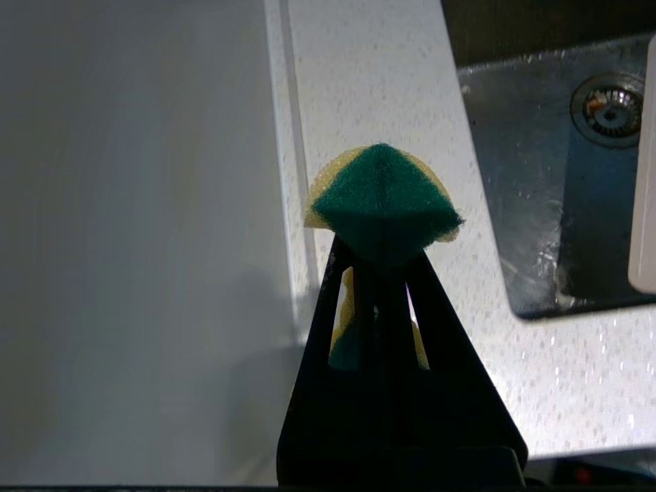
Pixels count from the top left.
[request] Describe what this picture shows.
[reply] A black gripper holds a green and yellow sponge above a pale speckled counter, with a metal sink to the right and a plain grey surface to the left.
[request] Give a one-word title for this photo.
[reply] Cleaning
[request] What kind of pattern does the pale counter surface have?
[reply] It is speckled with small darker flecks.
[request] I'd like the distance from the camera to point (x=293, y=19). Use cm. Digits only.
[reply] 48.1
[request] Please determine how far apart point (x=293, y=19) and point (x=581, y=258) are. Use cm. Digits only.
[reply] 46.0
